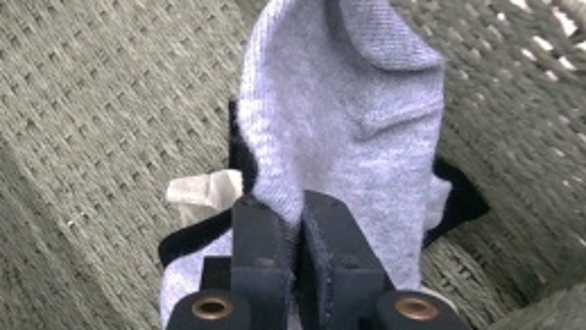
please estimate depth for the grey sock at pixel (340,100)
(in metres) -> About 0.146 m
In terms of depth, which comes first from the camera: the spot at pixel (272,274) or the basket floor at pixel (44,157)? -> The spot at pixel (272,274)
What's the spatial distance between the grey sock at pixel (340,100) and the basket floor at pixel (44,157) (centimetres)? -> About 21.6 cm
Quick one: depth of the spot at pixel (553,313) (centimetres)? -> About 21.3 cm
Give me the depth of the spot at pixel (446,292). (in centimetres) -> About 25.7 cm
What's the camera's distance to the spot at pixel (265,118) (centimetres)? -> About 10.2 cm
